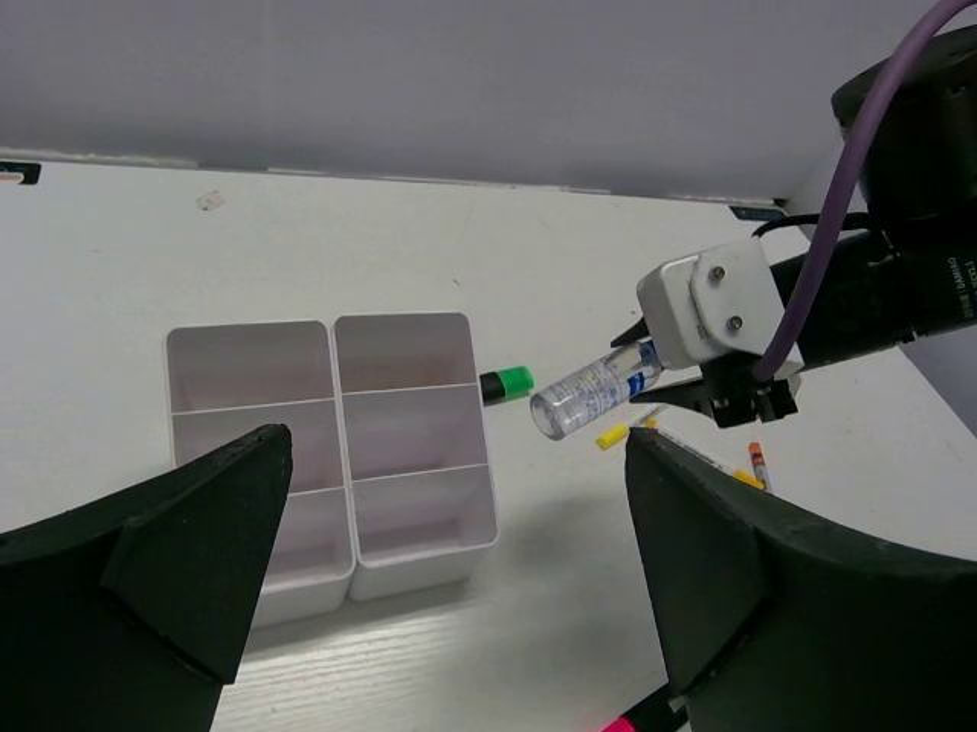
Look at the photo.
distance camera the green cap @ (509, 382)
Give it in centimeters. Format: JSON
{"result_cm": 54.9}

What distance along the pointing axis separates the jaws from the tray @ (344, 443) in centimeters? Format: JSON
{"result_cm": 11.8}

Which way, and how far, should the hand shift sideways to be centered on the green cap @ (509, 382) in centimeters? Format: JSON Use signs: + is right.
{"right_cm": 3.3}

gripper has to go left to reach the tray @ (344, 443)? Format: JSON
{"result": true}

